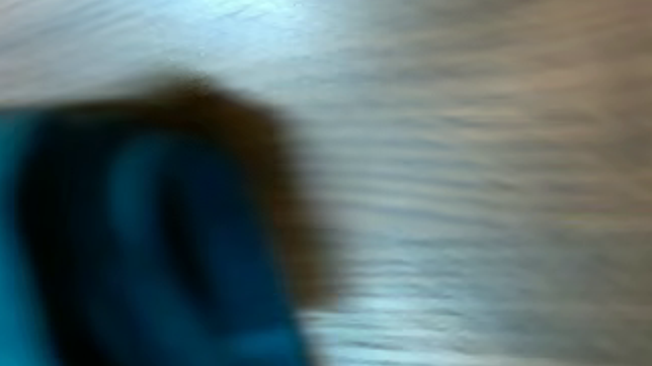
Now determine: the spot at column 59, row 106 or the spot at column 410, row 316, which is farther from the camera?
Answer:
spot at column 59, row 106
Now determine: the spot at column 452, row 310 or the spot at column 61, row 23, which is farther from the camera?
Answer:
spot at column 61, row 23
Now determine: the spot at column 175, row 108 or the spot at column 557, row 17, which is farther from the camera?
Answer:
spot at column 175, row 108
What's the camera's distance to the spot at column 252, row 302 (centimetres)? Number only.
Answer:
13.7
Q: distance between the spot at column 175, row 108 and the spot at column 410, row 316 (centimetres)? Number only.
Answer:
6.0
